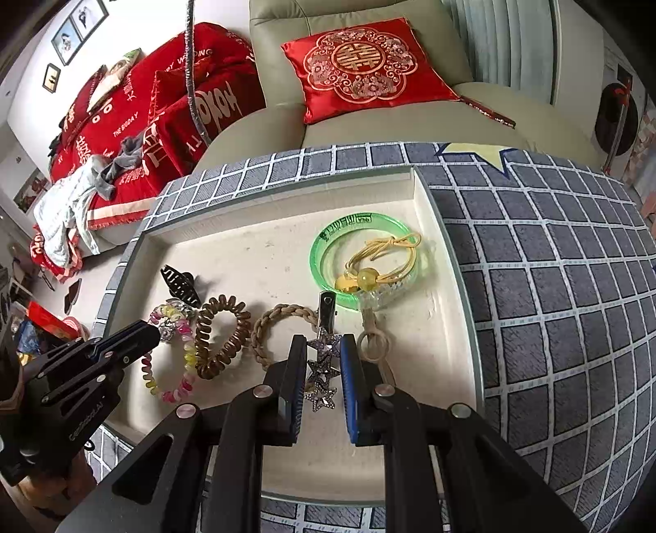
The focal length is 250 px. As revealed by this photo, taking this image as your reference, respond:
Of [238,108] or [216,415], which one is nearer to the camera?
[216,415]

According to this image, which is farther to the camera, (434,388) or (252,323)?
(252,323)

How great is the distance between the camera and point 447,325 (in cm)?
13.8

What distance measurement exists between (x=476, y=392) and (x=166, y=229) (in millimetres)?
297

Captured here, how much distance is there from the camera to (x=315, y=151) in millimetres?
275

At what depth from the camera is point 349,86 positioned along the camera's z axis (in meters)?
0.494

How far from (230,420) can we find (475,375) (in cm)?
10.5

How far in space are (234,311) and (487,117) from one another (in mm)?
601

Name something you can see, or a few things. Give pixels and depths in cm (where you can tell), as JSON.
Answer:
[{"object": "red cushion", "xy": [364, 70], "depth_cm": 47.4}, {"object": "star-studded hair clip", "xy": [324, 364], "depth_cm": 12.5}, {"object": "grey checked cloth", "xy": [554, 287]}, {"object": "green bangle", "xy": [317, 258]}]

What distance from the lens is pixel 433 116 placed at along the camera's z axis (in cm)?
41.9

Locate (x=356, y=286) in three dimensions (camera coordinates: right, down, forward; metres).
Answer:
(0.022, 0.004, 0.156)

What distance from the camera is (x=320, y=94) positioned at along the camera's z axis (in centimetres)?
52.1

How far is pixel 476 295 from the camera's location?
0.477 ft

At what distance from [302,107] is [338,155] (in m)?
0.587

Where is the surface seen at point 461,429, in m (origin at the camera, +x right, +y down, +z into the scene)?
(0.041, 0.044, 0.055)

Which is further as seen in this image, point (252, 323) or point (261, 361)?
point (252, 323)

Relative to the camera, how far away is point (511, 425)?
98 mm

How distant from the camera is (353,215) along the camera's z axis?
0.603 ft
